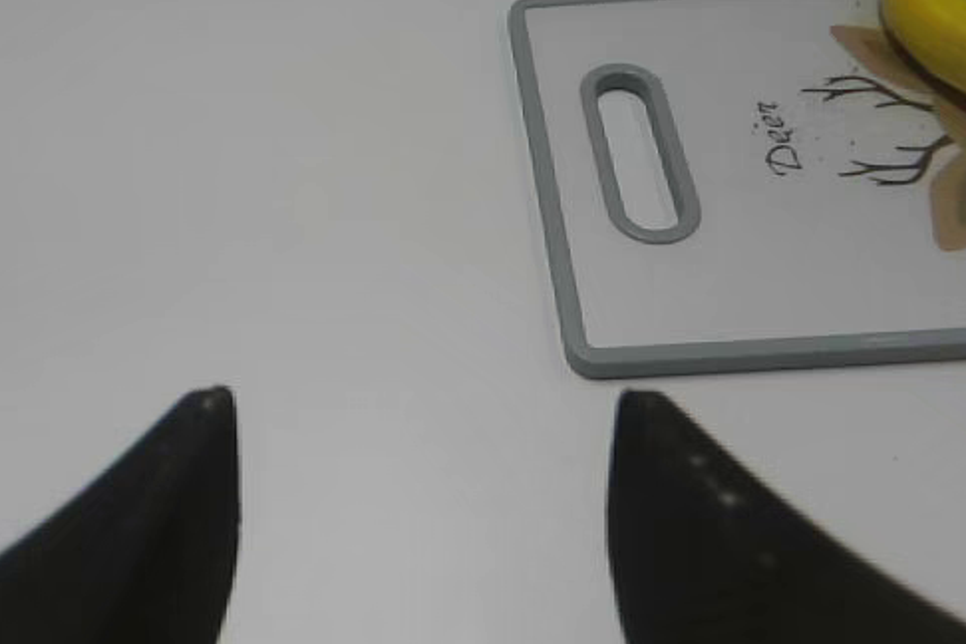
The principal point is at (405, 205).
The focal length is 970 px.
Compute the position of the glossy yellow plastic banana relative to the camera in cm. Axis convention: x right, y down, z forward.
[24.8, -7.6, 44.5]
